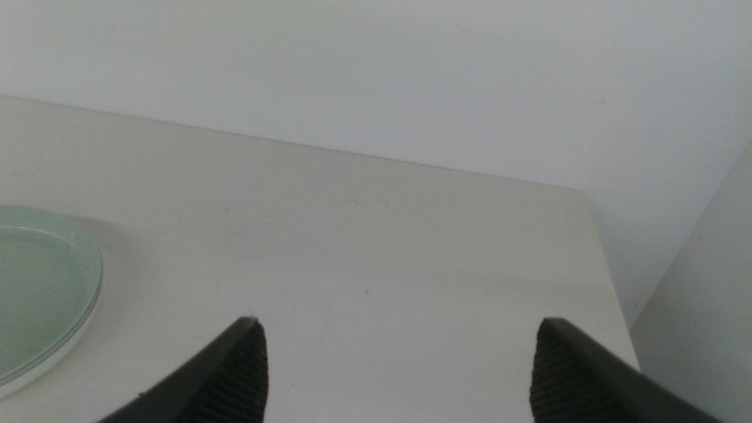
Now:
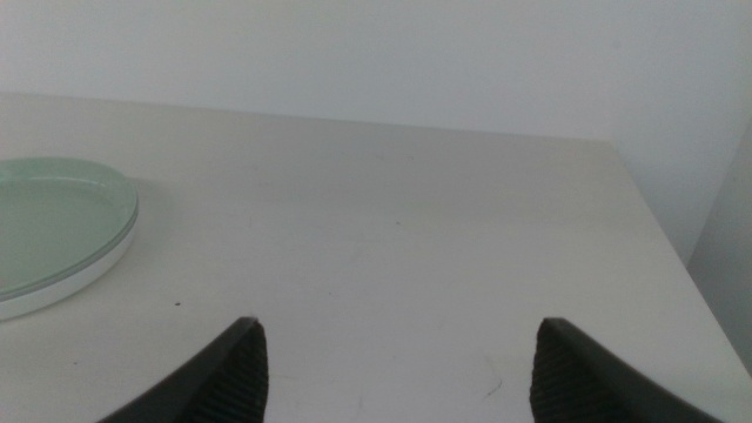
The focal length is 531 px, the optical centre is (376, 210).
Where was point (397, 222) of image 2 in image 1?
[367, 290]
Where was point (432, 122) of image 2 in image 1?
[411, 158]
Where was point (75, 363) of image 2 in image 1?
out of view
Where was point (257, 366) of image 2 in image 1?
on the gripper
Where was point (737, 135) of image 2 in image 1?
[705, 195]
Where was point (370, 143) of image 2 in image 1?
[347, 183]
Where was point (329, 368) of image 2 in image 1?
out of view
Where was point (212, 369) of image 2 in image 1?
on the gripper
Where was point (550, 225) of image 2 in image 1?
[514, 298]
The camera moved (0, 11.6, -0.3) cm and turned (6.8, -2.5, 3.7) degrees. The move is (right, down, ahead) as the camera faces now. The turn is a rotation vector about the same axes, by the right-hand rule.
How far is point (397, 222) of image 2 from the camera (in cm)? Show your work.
Match in image 1: (367, 290)
Lens distortion: small
Corrected for the turn = (367, 290) rotated by (-6.8, 2.5, -3.7) degrees = (398, 356)
Parallax in y = 356 - 222 = 134 px
Pixels from centre = 356 - 210 = 146 px
Depth = (focal length * move down - pixels from centre * move ahead) / parallax = (531 * 11.6 - 146 * (-0.3)) / 134 = (6159.6 - (-43.8)) / 134 = 6203.4 / 134 = 46.3 cm
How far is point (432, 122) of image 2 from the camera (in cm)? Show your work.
Match in image 1: (411, 158)
Lens distortion: small
Corrected for the turn = (411, 158) rotated by (-6.8, 2.5, -3.7) degrees = (433, 218)
Parallax in y = 218 - 122 = 96 px
Pixels from centre = 218 - 210 = 8 px
Depth = (focal length * move down - pixels from centre * move ahead) / parallax = (531 * 11.6 - 8 * (-0.3)) / 96 = (6159.6 - (-2.4)) / 96 = 6162 / 96 = 64.2 cm
